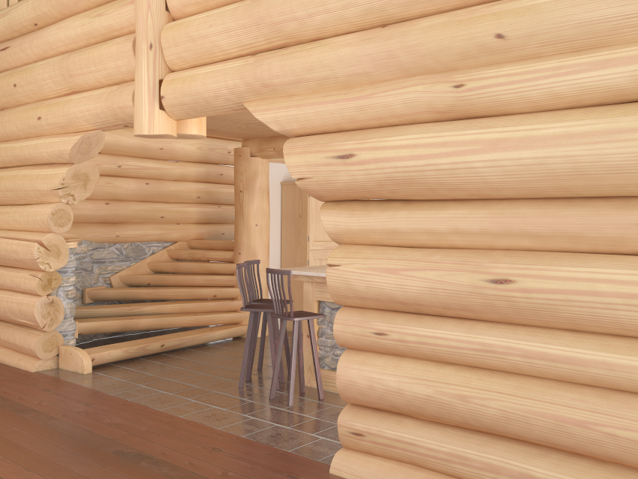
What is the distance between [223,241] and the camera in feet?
34.8

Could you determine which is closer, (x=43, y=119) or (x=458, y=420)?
(x=458, y=420)

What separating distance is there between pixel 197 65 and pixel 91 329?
13.4 feet

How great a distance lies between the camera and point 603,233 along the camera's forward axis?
12.3 ft

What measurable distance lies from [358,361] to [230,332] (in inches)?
208

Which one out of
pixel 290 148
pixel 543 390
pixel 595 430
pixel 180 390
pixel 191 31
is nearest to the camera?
pixel 595 430

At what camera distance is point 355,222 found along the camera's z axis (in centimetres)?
482

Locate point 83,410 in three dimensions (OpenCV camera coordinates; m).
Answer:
(-2.21, 1.60, 6.22)

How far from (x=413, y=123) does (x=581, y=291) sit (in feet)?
5.27

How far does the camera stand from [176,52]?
6.02m

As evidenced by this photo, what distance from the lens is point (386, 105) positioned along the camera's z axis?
15.0 feet

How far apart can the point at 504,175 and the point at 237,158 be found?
670 centimetres

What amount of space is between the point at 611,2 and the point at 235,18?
118 inches

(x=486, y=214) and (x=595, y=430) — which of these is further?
(x=486, y=214)

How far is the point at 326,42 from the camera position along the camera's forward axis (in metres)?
4.93

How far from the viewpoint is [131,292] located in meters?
9.66

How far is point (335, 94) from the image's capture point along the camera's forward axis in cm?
488

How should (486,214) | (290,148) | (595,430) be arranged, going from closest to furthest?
(595,430)
(486,214)
(290,148)

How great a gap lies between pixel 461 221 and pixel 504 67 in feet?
3.22

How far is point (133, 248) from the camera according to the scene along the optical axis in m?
10.2

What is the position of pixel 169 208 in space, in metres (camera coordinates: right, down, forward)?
(-2.40, -0.50, 10.59)

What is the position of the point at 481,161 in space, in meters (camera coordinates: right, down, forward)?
(0.98, -0.47, 4.03)

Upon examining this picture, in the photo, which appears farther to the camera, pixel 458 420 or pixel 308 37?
pixel 308 37
